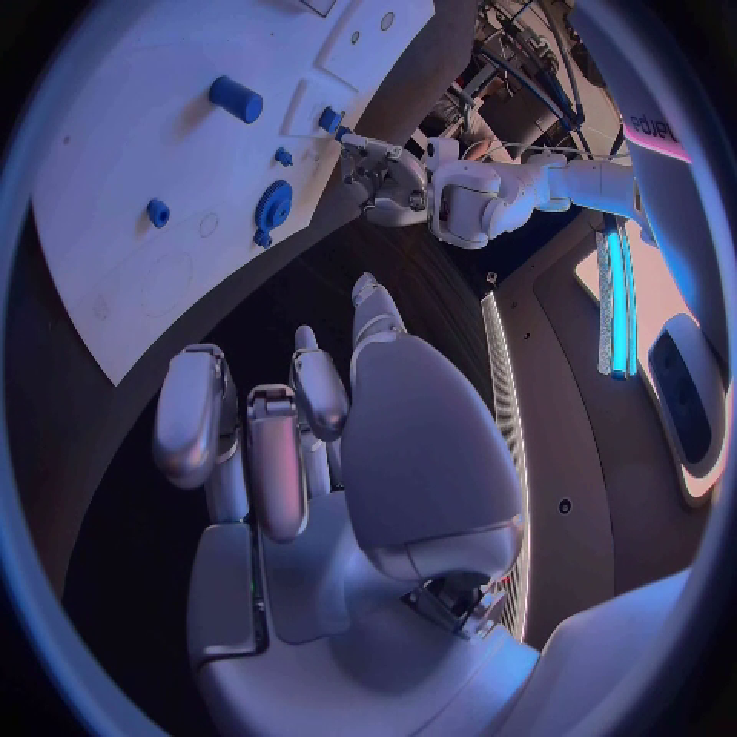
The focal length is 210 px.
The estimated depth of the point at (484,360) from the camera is 190.8 cm.
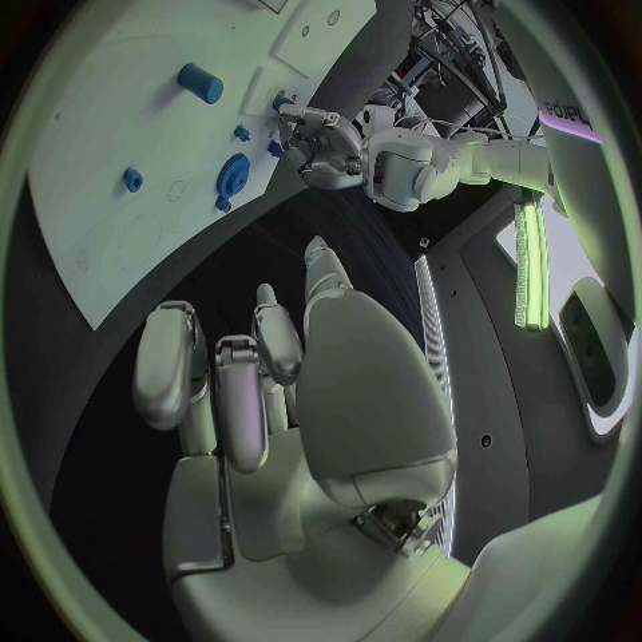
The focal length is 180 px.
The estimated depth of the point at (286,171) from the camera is 41.7 cm.
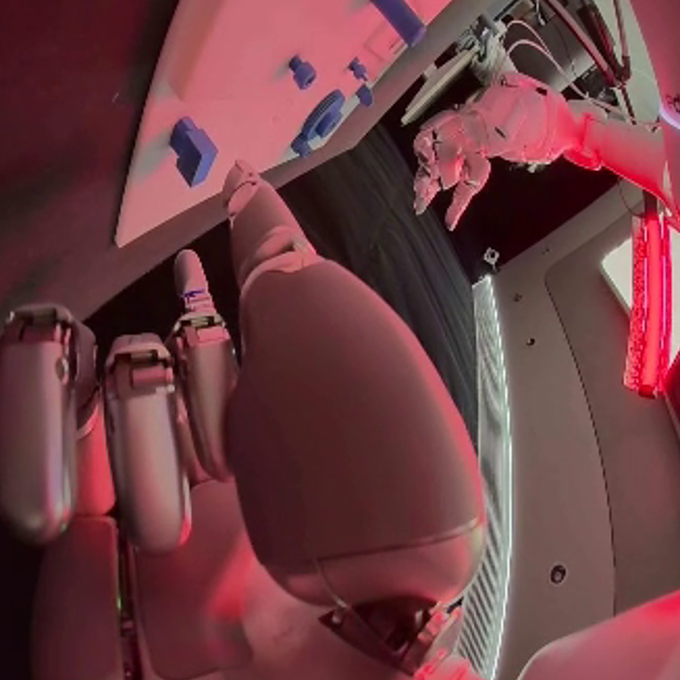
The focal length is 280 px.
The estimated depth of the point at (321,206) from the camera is 103.6 cm.
